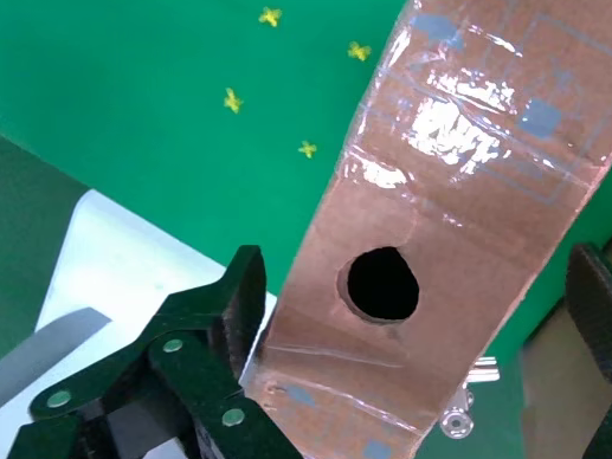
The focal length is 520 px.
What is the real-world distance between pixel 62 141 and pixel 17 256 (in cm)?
13.2

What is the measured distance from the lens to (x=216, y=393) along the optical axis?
94 mm

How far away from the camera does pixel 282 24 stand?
30.6 centimetres

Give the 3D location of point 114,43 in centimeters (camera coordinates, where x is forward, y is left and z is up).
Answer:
(34.8, 11.9, 11.8)

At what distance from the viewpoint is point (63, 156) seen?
0.399 m

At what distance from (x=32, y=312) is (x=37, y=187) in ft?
0.420

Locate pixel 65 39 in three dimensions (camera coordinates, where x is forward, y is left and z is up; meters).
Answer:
(0.359, 0.152, 0.122)

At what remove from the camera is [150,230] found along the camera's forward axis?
41.2 cm

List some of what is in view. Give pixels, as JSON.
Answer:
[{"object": "box", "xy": [483, 157]}]

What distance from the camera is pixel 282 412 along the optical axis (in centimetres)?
14.0

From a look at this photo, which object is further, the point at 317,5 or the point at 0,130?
the point at 0,130

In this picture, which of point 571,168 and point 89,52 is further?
point 89,52

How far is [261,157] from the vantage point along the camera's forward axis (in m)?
0.346

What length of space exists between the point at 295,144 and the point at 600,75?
246mm

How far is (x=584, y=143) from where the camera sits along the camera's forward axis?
101 millimetres

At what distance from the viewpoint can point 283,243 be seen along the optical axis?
1.198 ft

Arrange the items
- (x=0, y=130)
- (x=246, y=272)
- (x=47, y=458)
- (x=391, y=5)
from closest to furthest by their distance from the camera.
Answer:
(x=47, y=458) < (x=246, y=272) < (x=391, y=5) < (x=0, y=130)
